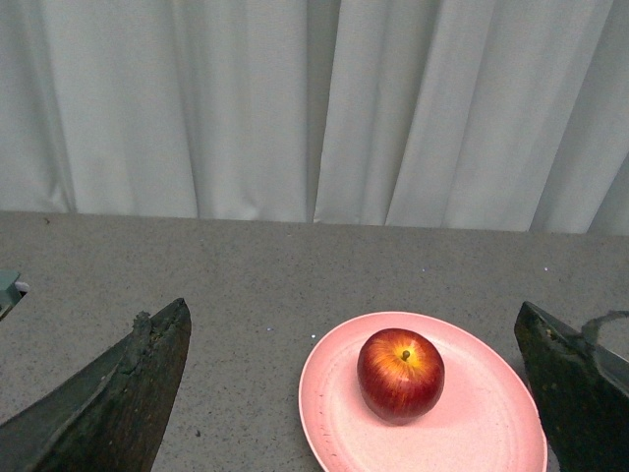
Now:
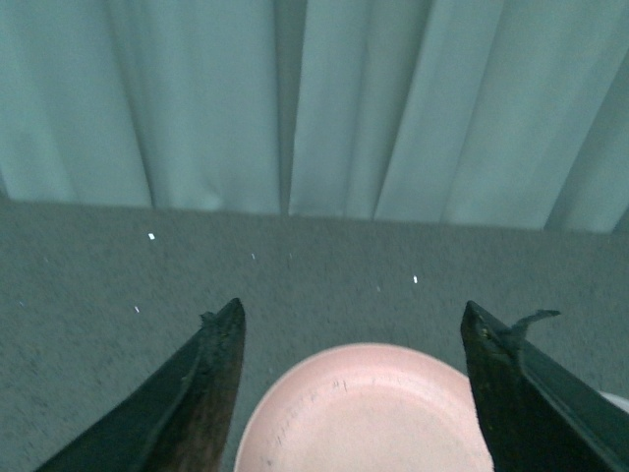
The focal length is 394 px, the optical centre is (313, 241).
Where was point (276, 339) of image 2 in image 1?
[315, 314]
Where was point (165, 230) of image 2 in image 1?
[212, 235]
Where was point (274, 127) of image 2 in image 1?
[304, 148]
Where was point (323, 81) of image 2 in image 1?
[345, 111]
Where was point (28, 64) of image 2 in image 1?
[111, 102]
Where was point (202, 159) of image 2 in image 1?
[243, 176]
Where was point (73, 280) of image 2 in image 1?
[144, 273]
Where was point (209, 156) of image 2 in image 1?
[249, 173]
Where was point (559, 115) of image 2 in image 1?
[534, 135]
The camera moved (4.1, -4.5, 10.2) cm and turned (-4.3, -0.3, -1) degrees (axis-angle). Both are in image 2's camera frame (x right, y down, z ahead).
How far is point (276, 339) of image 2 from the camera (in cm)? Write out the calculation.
In image 1: (315, 314)
Lens distortion: small
Corrected for the turn = (315, 314) rotated by (4.3, 0.3, 1) degrees = (316, 284)
Parallax in y = 284 - 339 = -55 px
Pixels from centre = 284 - 241 = 43 px
Depth = (focal length * move down - pixels from centre * move ahead) / parallax = (394 * (-4.5) - 43 * 10.2) / (-55) = (-1773 - 438.6) / (-55) = -2211.6 / (-55) = 40.2 cm
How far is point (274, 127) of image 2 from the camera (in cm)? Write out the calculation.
In image 1: (304, 148)
Lens distortion: small
Corrected for the turn = (304, 148) rotated by (4.3, 0.3, 1) degrees = (308, 116)
Parallax in x = 308 - 274 = 34 px
Pixels from centre = 308 - 313 = -5 px
Depth = (focal length * move right - pixels from centre * move ahead) / parallax = (394 * 4.1 - (-5) * 10.2) / 34 = (1615.4 - (-51)) / 34 = 1666.4 / 34 = 49.0 cm
